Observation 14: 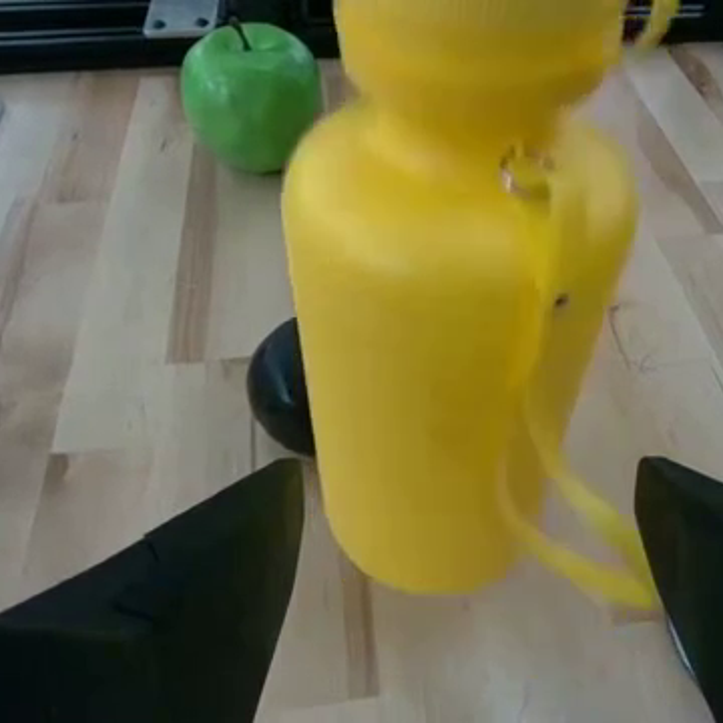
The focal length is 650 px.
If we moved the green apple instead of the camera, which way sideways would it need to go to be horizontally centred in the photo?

Right

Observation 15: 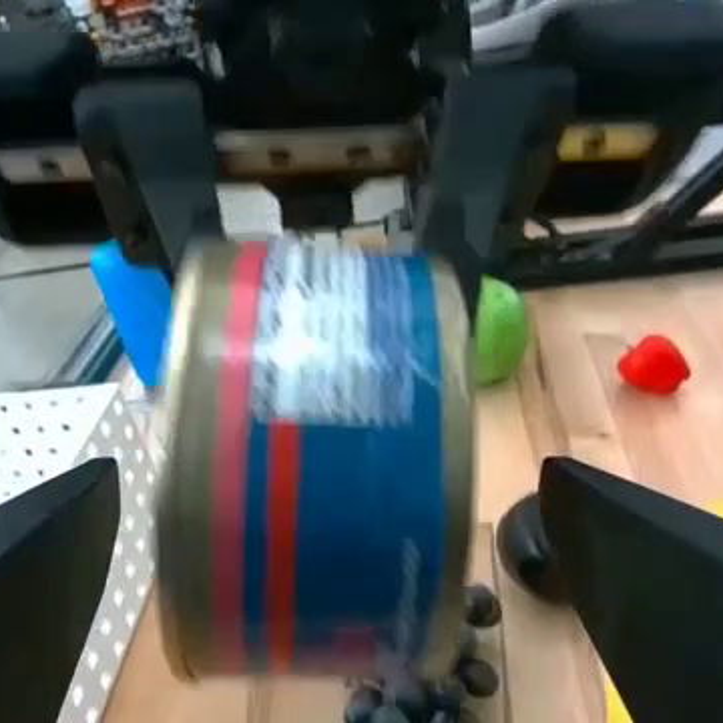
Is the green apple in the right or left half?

Right

